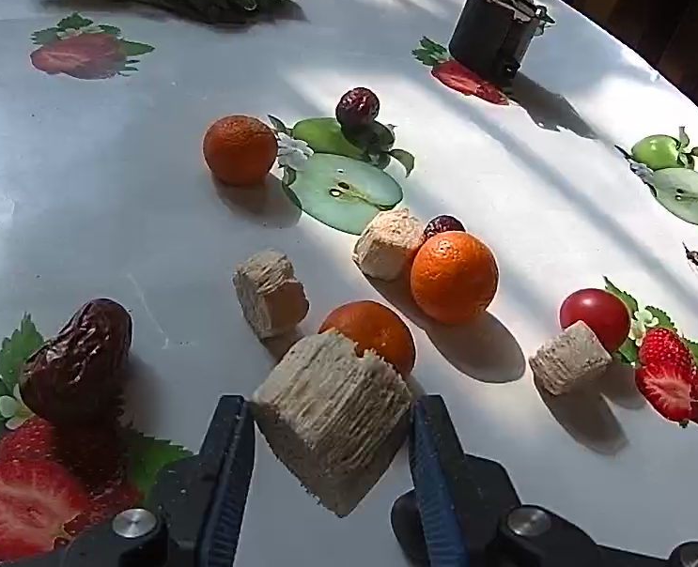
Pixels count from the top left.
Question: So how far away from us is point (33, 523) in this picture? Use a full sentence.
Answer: From the lens, point (33, 523) is about 5.4 in away.

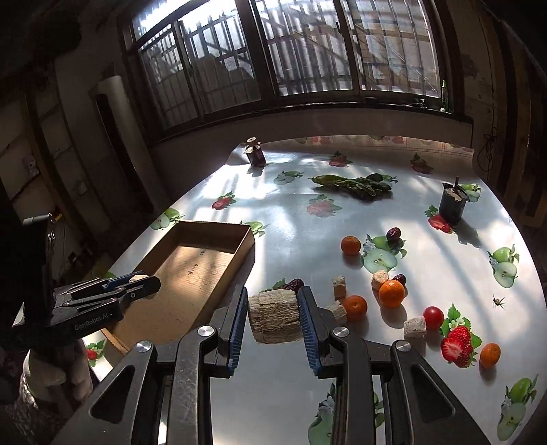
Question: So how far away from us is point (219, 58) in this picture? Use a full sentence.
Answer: From the lens, point (219, 58) is about 45.4 in away.

